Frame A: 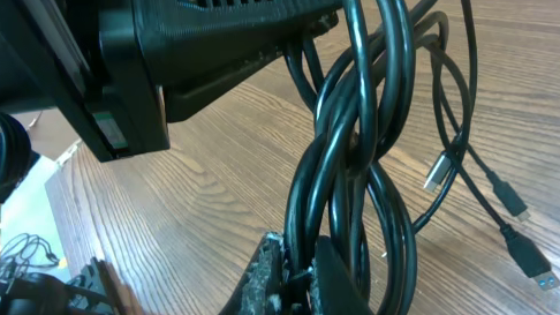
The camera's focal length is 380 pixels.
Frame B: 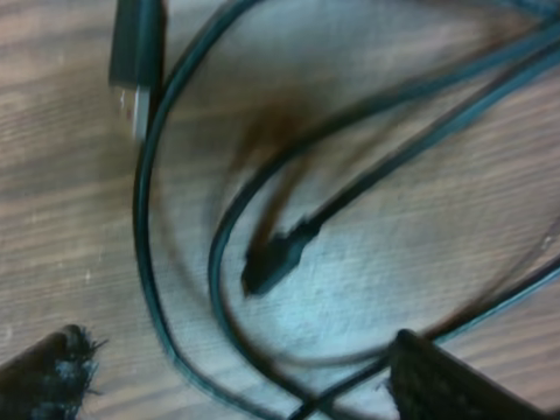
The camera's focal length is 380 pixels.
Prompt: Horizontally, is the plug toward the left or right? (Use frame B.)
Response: left

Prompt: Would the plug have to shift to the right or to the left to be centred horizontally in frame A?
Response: left

